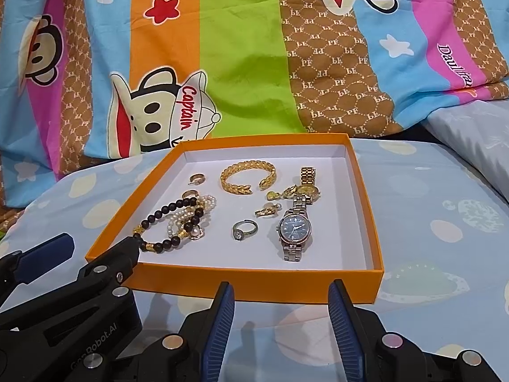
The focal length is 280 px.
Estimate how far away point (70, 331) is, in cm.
6.8
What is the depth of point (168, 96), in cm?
40.9
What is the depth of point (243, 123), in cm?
42.0
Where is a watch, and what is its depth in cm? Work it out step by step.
Pixel: (295, 226)
Edges: (279, 221), (310, 234)
Size in pixels = sqrt((310 - 279)^2 + (234 - 221)^2) = 34 px
Real size ≈ 2.5 cm
Distance = focal length * real size / size in pixels = 280 * 2.5 / 34 = 20.6 cm
